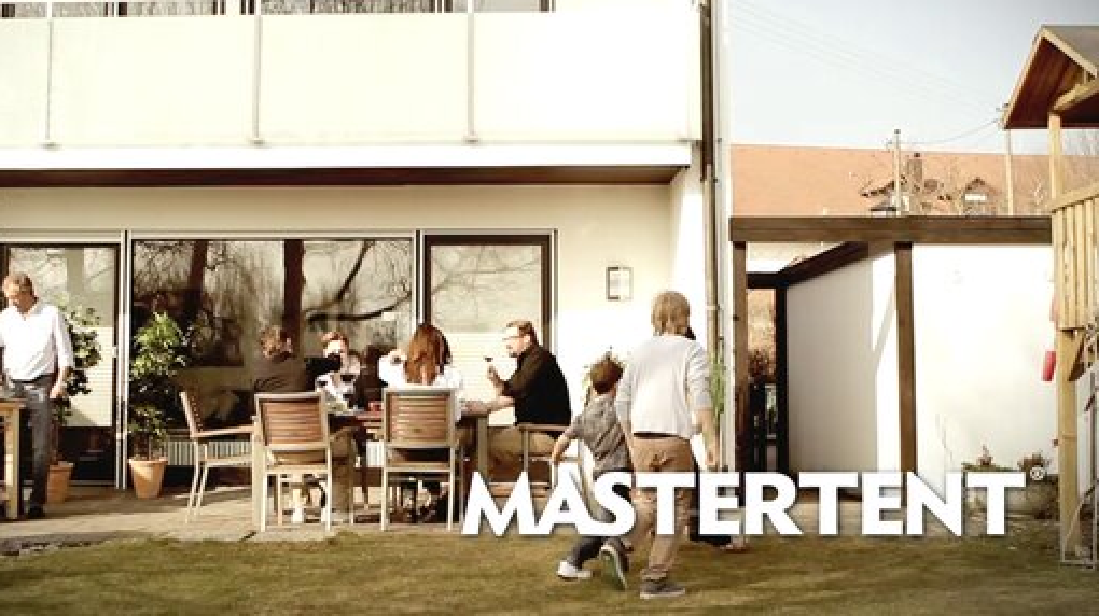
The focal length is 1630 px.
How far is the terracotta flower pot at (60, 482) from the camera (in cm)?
1277.3
